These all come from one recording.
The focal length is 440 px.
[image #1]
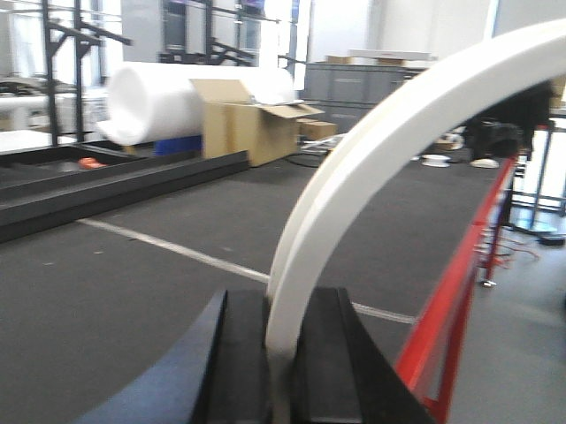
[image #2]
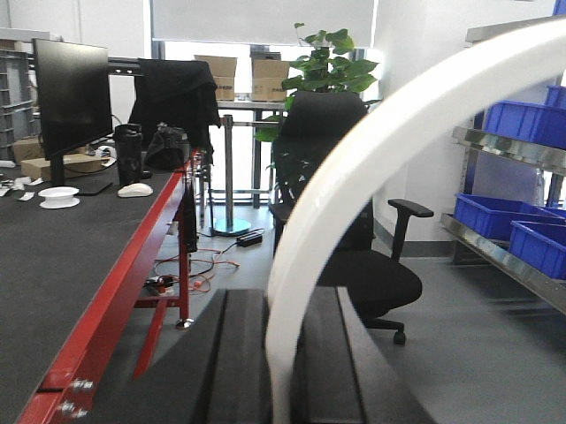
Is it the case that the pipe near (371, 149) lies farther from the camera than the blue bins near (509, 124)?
no
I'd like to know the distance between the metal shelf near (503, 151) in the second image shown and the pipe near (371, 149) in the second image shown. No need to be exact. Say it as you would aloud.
two hundred thirty-two centimetres
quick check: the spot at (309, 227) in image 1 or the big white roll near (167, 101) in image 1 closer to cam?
the spot at (309, 227) in image 1
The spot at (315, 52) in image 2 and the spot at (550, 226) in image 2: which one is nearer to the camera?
the spot at (550, 226) in image 2
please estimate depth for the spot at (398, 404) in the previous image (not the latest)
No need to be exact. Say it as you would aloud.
eight centimetres
